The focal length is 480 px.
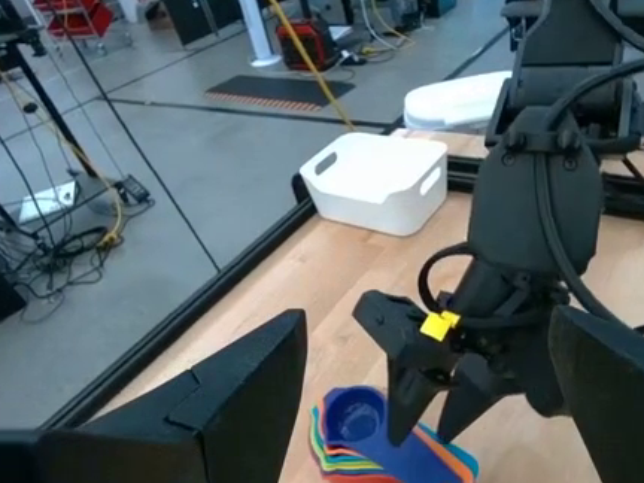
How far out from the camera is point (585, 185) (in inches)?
7.83

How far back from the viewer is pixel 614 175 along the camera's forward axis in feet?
2.047

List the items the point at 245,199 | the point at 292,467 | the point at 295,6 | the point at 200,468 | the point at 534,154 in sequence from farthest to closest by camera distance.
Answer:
the point at 295,6 > the point at 245,199 > the point at 292,467 > the point at 534,154 > the point at 200,468

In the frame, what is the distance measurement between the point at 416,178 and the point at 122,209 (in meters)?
2.628

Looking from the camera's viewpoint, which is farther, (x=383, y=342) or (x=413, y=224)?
(x=413, y=224)

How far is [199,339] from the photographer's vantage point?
2.023ft

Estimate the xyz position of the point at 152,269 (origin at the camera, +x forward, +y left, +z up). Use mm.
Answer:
(2380, 779, -130)

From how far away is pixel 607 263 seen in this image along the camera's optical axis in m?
0.529

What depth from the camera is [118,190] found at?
3.030 metres

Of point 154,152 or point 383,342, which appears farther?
point 154,152

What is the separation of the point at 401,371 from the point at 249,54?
5238mm

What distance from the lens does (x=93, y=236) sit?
9.049 ft

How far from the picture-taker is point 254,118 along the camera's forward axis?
361.6 centimetres

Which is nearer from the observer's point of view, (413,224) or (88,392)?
(88,392)

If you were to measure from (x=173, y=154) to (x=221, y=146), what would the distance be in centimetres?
34.9

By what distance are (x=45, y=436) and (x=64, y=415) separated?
58.9cm

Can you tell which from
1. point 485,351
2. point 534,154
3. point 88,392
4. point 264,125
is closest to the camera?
point 534,154

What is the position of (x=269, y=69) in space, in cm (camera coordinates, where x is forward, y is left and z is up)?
(454.1, 46.4, 157.1)

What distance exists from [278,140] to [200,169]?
0.513 m

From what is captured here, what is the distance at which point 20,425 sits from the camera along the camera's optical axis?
5.950 ft

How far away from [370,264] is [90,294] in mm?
2055

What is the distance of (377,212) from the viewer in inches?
26.27

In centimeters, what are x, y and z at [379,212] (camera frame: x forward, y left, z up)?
(66.5, -8.1, 4.0)
